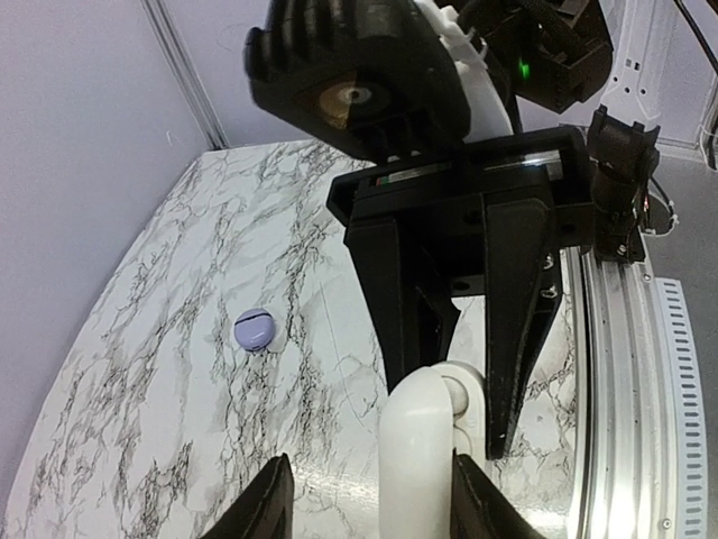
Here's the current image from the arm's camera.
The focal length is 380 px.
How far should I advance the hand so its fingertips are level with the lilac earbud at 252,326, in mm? 291 mm
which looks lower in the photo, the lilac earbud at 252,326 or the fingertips the fingertips
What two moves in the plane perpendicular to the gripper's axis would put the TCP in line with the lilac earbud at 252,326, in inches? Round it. left by 5 in, down by 5 in
